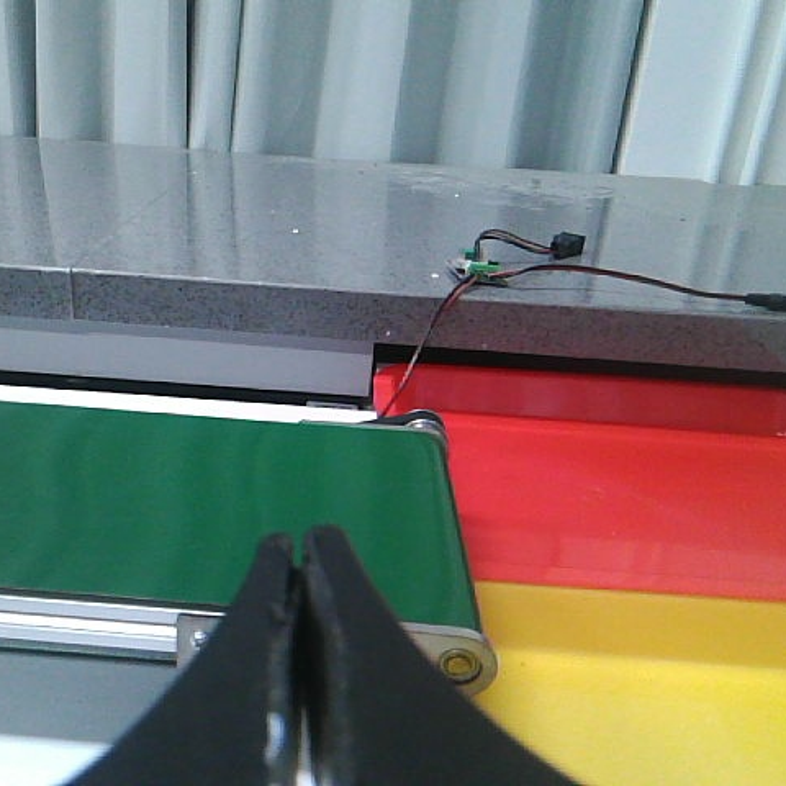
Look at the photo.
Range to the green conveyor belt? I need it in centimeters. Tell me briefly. Roughly 35.4 cm from the viewpoint.
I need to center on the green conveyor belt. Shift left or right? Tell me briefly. I'm going with left.
